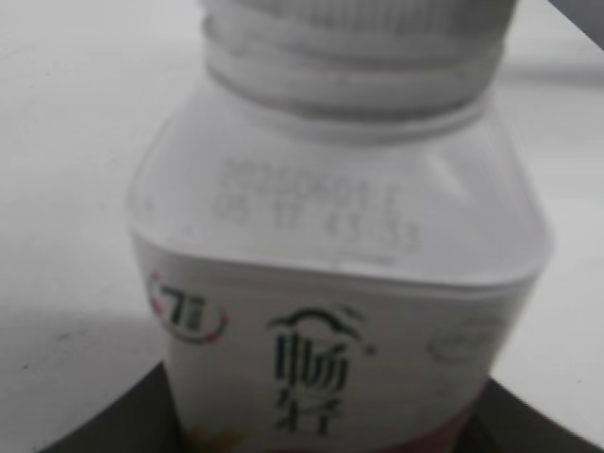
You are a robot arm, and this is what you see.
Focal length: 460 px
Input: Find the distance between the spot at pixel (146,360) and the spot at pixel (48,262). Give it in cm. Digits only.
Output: 5.8
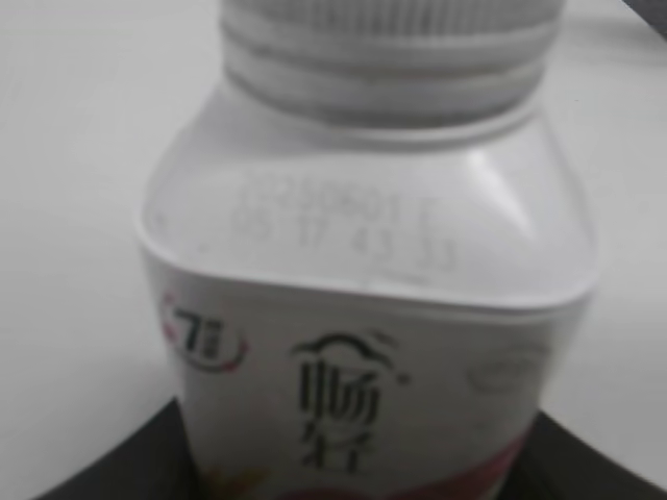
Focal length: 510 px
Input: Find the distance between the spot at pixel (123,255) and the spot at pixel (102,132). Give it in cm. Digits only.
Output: 8.9
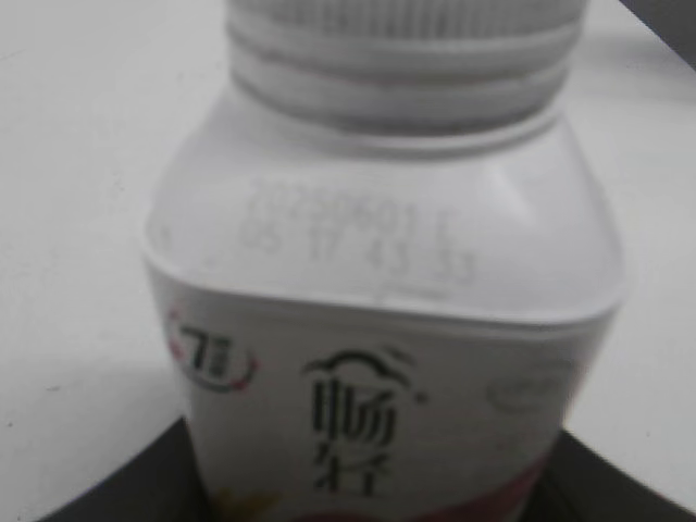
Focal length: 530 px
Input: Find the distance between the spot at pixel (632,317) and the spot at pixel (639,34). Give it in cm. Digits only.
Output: 31.1
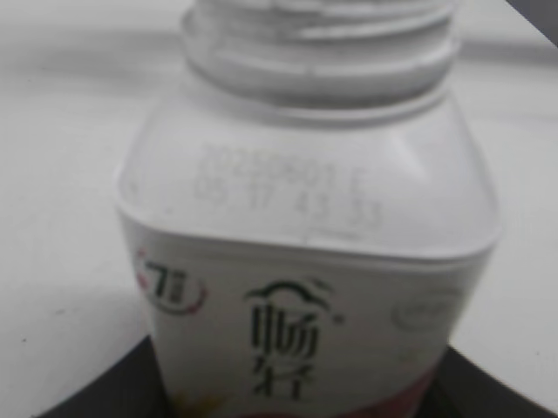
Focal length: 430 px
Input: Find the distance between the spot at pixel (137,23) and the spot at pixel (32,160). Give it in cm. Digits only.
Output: 21.7
